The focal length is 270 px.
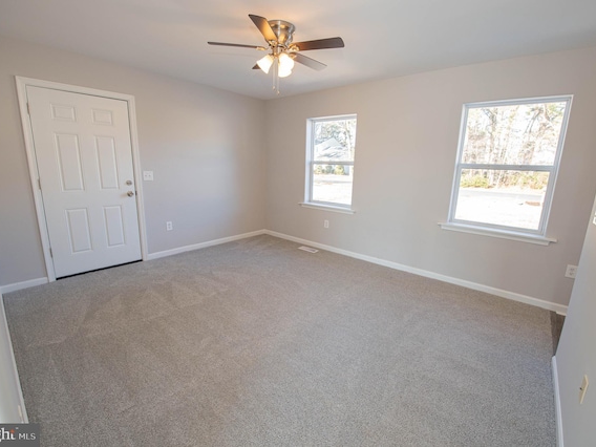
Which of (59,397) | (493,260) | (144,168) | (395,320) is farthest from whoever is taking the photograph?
(144,168)

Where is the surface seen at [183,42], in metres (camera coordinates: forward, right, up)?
(2.56, -1.08, 1.70)

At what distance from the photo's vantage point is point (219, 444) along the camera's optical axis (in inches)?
53.0

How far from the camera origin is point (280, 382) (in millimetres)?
1732

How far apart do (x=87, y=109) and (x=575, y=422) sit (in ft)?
15.3

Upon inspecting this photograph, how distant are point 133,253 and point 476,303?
4.19 metres

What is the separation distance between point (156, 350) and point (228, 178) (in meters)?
3.07

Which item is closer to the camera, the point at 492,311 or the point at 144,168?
the point at 492,311

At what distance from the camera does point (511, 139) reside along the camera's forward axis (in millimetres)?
2737

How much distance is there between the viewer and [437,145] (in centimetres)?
311

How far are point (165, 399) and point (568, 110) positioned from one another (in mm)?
3924

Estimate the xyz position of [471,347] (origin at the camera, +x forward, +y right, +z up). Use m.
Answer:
(2.08, 1.35, -0.97)

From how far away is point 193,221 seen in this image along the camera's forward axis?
423 cm

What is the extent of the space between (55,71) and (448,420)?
4.47 meters

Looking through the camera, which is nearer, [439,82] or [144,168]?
[439,82]

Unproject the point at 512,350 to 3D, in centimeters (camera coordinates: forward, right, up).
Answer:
(204, 165, -98)

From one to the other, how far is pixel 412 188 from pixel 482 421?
8.08 feet

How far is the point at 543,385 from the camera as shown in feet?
5.65

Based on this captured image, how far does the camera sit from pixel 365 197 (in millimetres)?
3817

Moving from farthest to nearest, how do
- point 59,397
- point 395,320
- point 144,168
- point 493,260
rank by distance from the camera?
point 144,168 > point 493,260 > point 395,320 > point 59,397

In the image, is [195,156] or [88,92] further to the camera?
[195,156]

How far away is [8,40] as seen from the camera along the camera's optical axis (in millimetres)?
2580

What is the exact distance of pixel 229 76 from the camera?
11.5 ft
